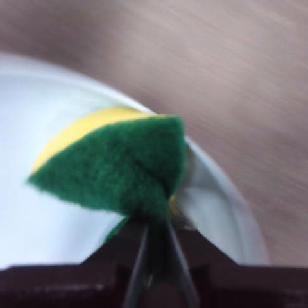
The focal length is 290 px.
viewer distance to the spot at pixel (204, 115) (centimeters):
24.0
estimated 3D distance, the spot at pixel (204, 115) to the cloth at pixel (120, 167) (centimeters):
14.5
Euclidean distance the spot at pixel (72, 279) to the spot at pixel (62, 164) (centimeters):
7.2
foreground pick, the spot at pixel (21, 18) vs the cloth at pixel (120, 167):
cloth at pixel (120, 167)
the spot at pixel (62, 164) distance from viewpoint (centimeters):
12.1
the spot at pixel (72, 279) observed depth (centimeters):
5.5
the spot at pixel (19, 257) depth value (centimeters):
21.9
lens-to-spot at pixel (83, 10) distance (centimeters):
25.0
